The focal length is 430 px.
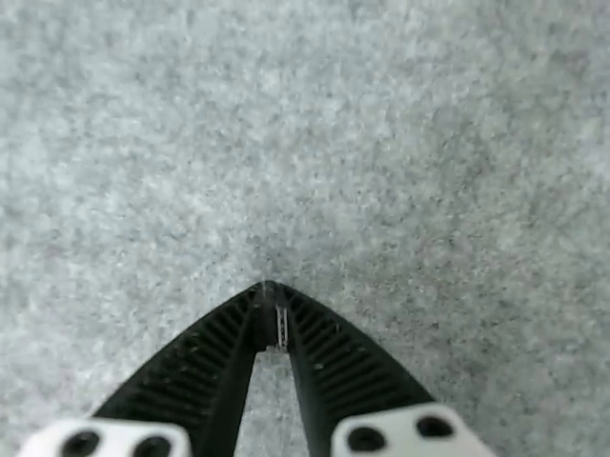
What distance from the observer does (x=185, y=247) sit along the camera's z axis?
0.139m

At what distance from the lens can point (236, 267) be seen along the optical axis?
140 millimetres

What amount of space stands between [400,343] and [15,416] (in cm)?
13.0

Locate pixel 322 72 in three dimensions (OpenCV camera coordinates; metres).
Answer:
(0.009, -0.047, 0.136)

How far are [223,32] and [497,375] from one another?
140 mm

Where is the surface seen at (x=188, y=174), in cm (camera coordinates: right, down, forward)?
(-3.3, -1.5, 13.8)

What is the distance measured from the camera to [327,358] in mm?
94

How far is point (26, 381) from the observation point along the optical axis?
14.3 centimetres

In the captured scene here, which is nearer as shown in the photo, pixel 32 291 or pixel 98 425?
pixel 98 425

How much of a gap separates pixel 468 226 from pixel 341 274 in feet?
0.141

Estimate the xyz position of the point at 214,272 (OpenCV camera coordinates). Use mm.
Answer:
(-25, 16, 139)

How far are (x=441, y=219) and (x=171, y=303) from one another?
0.090 m

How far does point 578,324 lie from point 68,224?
16.6 centimetres

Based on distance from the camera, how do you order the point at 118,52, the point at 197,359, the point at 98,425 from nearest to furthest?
the point at 98,425, the point at 197,359, the point at 118,52

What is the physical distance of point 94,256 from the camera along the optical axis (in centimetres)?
13.8

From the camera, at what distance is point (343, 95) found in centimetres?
13.6

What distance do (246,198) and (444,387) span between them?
0.089 metres

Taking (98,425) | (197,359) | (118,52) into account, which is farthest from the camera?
(118,52)

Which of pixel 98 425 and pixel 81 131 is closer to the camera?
pixel 98 425

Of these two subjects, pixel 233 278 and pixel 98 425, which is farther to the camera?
pixel 233 278

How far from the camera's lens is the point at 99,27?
0.134 meters

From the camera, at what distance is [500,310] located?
0.139 metres

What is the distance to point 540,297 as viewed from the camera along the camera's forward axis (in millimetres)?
138
